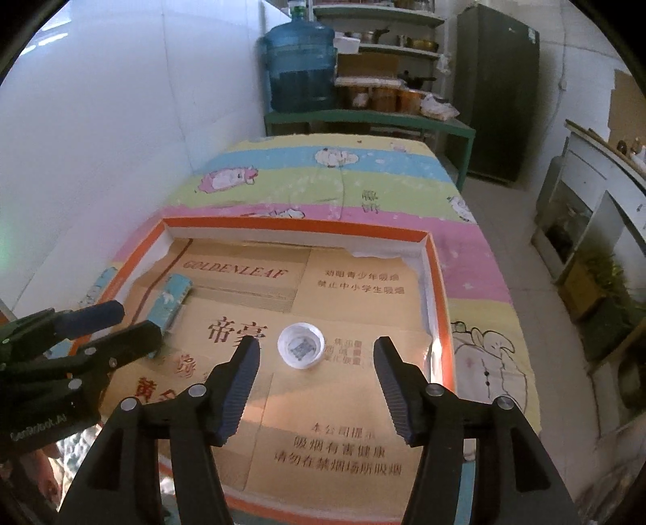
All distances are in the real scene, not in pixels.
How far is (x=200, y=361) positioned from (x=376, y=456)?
137mm

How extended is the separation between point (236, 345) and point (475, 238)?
282 millimetres

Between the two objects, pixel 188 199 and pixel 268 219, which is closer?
pixel 268 219

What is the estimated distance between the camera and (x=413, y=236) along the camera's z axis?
21.5cm

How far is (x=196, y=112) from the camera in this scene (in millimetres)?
414

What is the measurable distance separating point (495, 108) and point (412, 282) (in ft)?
6.346

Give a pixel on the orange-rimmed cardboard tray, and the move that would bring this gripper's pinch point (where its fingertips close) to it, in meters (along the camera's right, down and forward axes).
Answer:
[434,282], offset (0.090, -0.031, 0.053)

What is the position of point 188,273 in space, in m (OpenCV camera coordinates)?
(-0.132, -0.003, 0.228)

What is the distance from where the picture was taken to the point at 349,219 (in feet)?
0.927

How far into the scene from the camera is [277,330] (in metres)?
0.180

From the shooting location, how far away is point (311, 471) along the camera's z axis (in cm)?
11.5

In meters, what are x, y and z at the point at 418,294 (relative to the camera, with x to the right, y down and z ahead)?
(0.084, 0.015, 0.197)

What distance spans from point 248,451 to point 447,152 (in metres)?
2.343

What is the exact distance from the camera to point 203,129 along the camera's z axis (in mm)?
456

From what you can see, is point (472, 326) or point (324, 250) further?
point (324, 250)

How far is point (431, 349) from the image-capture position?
6.35 inches

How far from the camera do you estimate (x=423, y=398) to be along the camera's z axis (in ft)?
0.239

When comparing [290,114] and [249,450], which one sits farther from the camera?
[290,114]
